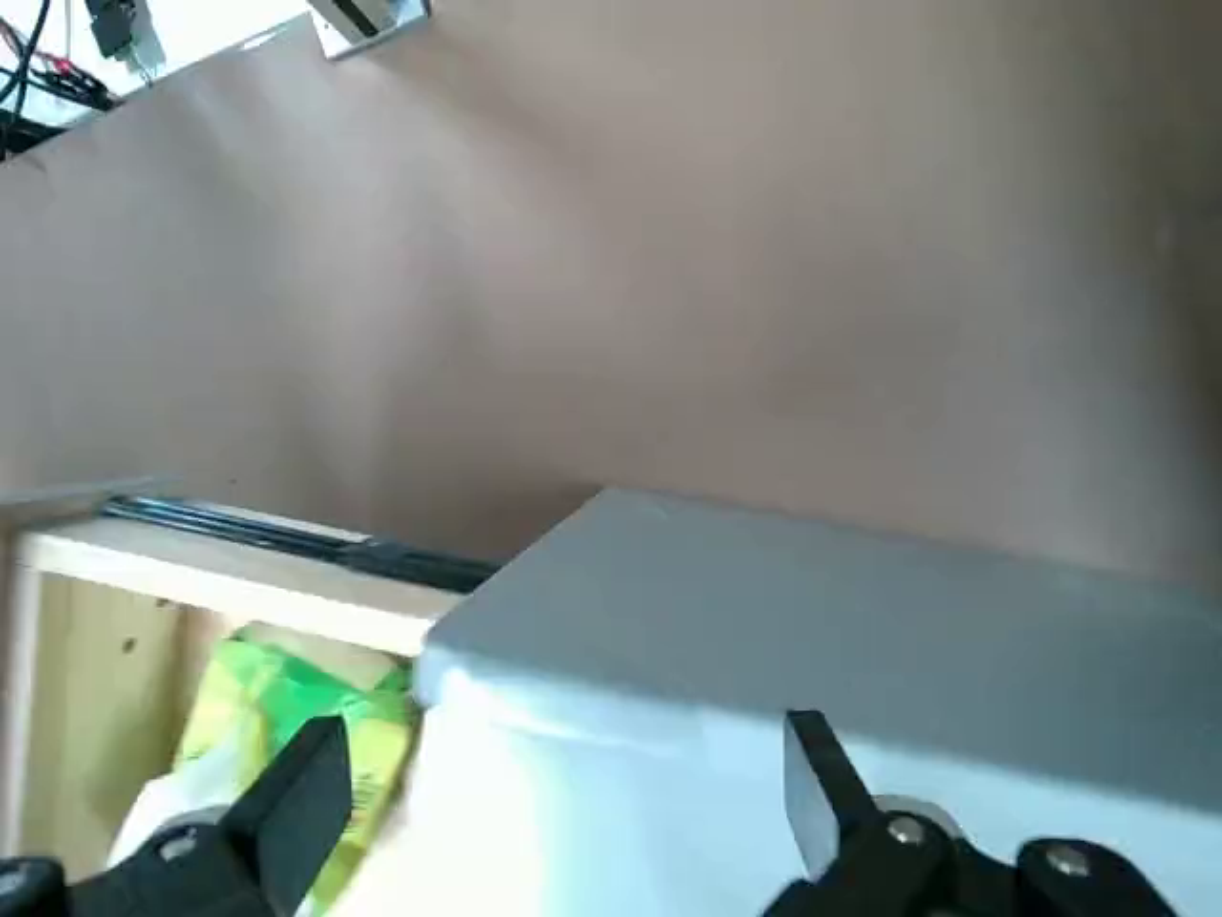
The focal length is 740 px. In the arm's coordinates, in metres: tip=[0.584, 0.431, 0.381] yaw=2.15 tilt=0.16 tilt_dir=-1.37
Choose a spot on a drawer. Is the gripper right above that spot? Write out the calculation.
Drawer: pixel (121, 692)
Where the gripper would land: (633, 600)
Error right in the image ≈ -0.260 m
Error up in the image ≈ -0.069 m
Image right, in the arm's axes = (cos(yaw), sin(yaw)) = (cos(2.15), sin(2.15)) = (-0.547, 0.837)
Image up, in the arm's axes = (-sin(yaw), cos(yaw)) = (-0.837, -0.547)
Move = error right × image right + error up × image up = -0.260 × (-0.547, 0.837) + (-0.069) × (-0.837, -0.547) = (0.200, -0.180) m
Goal = tip + move = (0.584, 0.431) + (0.200, -0.180) = (0.784, 0.251) m
Length of the move = √(0.200² + (-0.180)²) = 0.269 m
Lined up (within 0.02 m)? 0.269 ≥ 0.02, so no
